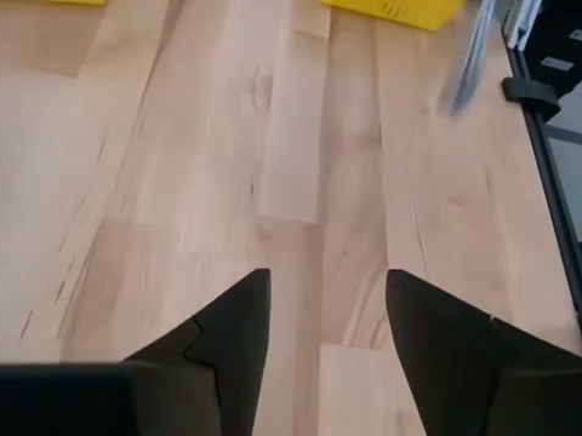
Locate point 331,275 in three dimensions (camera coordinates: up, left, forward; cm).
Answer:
(-3.7, -2.6, 25.3)

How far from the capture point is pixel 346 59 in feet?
1.14

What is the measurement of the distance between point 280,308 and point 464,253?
0.474 feet

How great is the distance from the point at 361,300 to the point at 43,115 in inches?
9.48

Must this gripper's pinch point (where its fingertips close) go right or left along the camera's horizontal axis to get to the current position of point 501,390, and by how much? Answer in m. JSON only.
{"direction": "right", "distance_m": 0.019}

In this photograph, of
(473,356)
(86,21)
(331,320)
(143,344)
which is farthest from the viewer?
(86,21)

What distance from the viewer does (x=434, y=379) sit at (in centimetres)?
7.7

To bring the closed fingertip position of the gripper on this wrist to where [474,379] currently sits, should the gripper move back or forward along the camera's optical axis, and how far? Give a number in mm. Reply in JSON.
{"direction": "back", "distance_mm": 47}

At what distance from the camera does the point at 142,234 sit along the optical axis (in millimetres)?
238

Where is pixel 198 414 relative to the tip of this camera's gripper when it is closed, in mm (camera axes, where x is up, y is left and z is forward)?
(-6, 24, -57)

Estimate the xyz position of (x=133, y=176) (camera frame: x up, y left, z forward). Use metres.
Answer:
(0.027, 0.101, 0.254)

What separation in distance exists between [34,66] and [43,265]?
0.15 metres

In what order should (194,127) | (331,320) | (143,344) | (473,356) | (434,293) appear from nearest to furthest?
(473,356), (434,293), (143,344), (331,320), (194,127)

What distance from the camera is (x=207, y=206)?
25.6 cm

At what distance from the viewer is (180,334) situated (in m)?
0.07

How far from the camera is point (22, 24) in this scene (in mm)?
287

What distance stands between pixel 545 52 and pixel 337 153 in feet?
1.37

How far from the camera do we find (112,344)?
0.21 meters

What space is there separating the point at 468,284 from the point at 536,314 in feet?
0.18

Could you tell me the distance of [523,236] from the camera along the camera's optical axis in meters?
0.30

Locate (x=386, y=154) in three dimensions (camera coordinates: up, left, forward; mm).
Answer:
(50, -75, 309)

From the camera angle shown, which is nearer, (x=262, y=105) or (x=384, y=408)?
(x=384, y=408)

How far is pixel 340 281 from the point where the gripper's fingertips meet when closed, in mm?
147

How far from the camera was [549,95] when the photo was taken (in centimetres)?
37.9

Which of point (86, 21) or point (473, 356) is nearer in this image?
point (473, 356)

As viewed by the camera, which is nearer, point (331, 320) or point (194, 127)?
point (331, 320)

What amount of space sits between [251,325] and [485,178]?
11.79 inches
